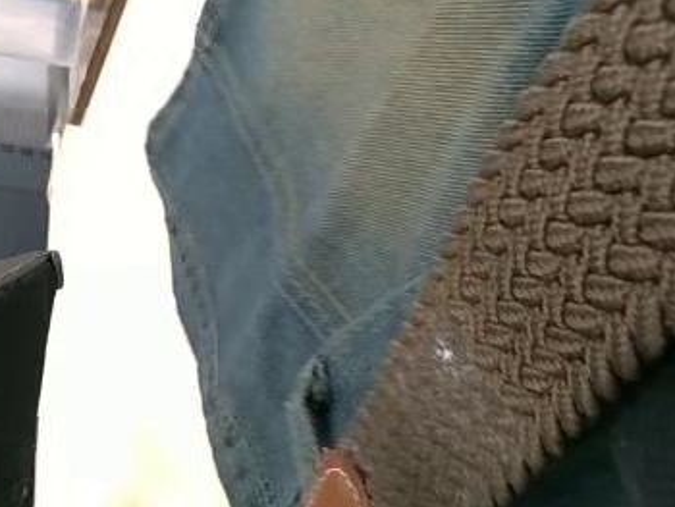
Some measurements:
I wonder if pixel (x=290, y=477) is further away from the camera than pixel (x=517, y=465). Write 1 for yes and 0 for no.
1
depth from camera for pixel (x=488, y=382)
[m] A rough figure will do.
Along the camera's viewing axis, pixel (x=488, y=382) is 0.09m out.
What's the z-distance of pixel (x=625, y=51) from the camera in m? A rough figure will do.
The range from the camera to pixel (x=625, y=51) is 0.08m.
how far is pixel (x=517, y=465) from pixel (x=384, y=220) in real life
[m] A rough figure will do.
From pixel (x=384, y=220) to pixel (x=517, y=465) it is 0.09m.
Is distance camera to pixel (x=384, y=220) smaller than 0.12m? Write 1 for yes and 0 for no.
0
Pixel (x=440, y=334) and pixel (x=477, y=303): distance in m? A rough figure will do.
The real-world distance between pixel (x=440, y=334) and pixel (x=477, y=303) is approximately 0.01m.
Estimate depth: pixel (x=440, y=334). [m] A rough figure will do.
The distance between the lens and pixel (x=440, y=334) is 0.10m.
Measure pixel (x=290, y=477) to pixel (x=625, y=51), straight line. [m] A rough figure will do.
Going straight from pixel (x=290, y=477) to pixel (x=625, y=51) covers 0.13m.
